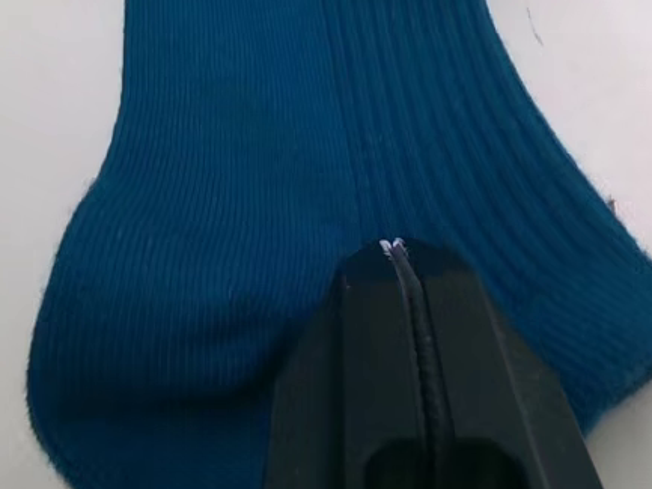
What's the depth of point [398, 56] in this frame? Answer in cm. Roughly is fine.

Estimated at 12cm.

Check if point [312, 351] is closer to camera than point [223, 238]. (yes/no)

yes

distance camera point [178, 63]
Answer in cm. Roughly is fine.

Roughly 11cm from the viewpoint.

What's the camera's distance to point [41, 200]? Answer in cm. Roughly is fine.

Close to 11cm.

